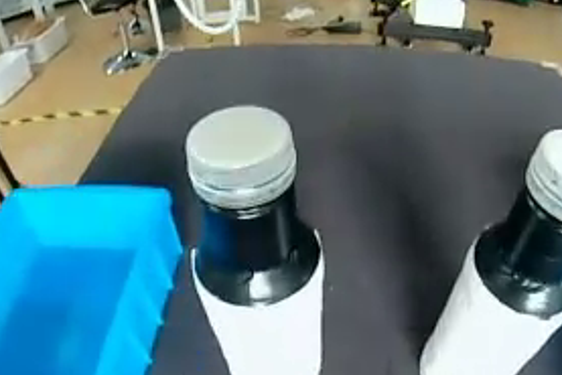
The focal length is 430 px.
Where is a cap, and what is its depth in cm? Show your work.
Location: (242, 144)
Edges: (187, 168), (293, 147)
Size in the image = √((293 − 187)² + (168 − 147)²) = 108 px
Physical size ≈ 3.7 cm
Distance from the camera = focal length × physical size ÷ size in the image = 430 × 3.7 ÷ 108 = 14.7 cm
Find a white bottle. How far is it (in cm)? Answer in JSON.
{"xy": [510, 303], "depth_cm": 17.9}
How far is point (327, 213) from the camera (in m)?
0.40
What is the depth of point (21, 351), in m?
0.29
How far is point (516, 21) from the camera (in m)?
2.65
